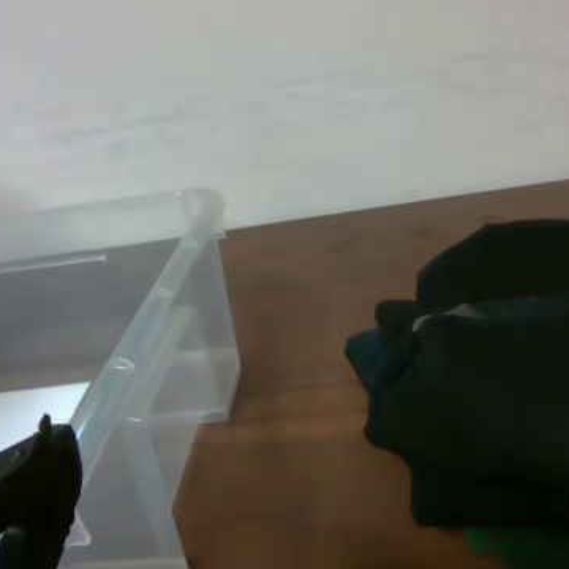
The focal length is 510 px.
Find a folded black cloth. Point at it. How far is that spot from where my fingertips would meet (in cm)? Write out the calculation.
Where the fingertips would meet: pixel (330, 470), depth ≈ 9.5 cm
Folded black cloth: pixel (525, 364), depth ≈ 22.1 cm
Forward = object depth - fingertip depth = 22.1 - 9.5 = 12.6 cm
Right of the fingertips ≈ 8.4 cm
Down from the fingertips ≈ 0.1 cm
Total distance = √(forward² + right² + down²) = √(12.6² + 8.4² + 0.1²) = 15.1 cm
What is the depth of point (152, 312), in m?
0.217
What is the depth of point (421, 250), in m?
0.510
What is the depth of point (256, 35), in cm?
52.2
